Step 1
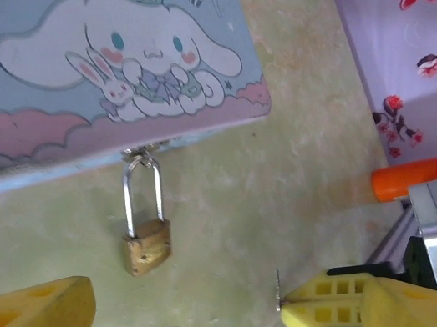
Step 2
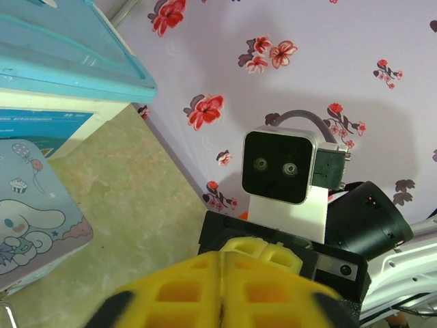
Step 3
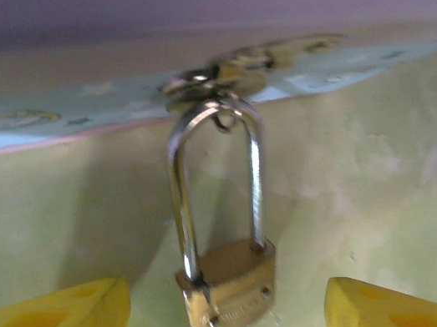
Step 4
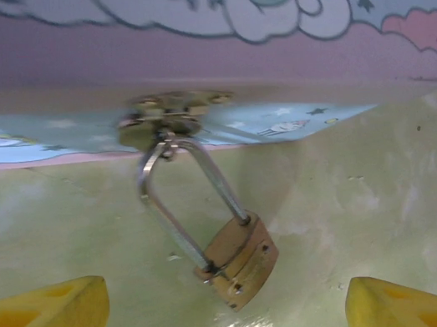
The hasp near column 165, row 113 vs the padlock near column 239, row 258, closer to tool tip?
padlock
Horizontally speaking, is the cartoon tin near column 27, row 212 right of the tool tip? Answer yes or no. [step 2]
no
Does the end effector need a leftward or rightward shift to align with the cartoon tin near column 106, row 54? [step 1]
left
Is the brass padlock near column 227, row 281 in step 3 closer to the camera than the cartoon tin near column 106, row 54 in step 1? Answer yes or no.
yes
